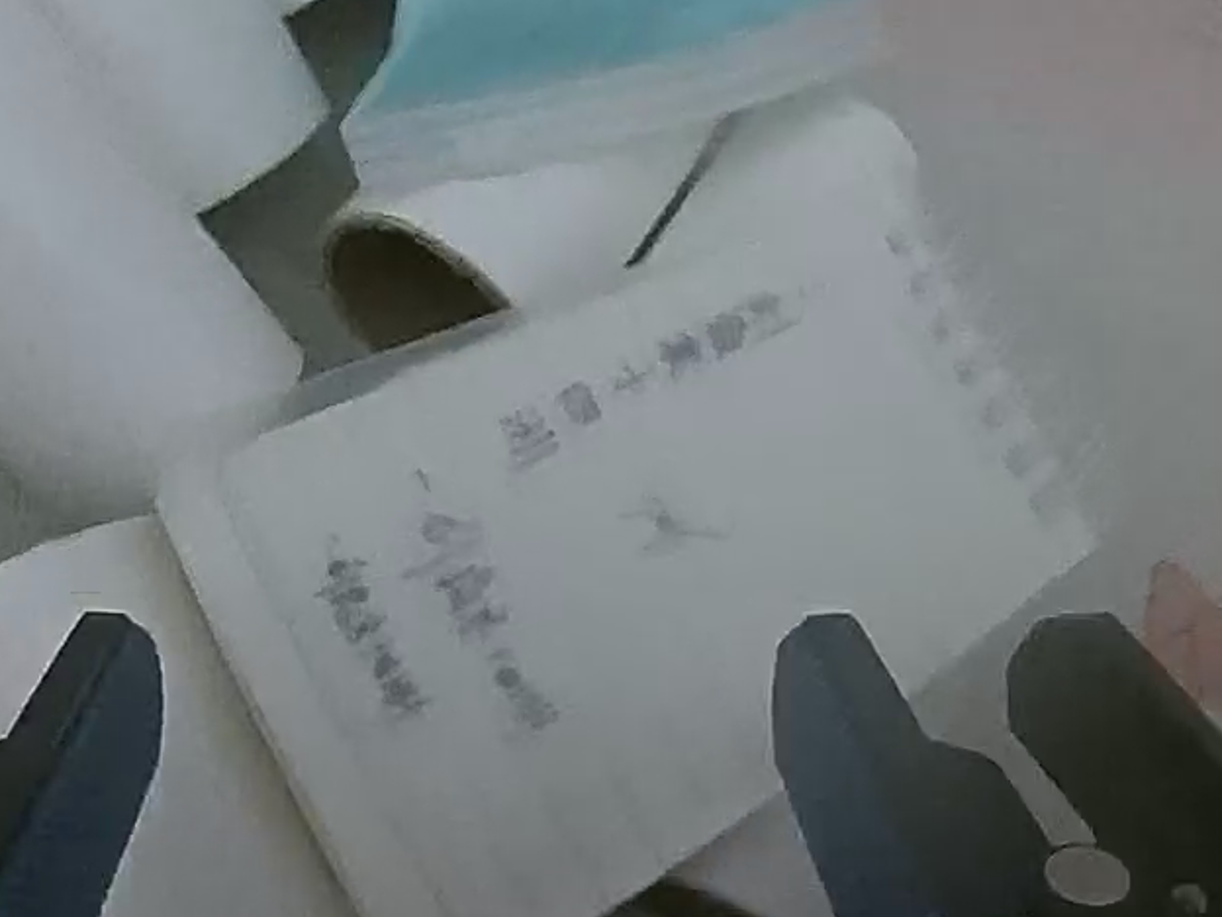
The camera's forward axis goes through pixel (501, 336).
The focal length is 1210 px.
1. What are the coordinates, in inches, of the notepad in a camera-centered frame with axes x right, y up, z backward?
(0.1, -1.4, -6.2)
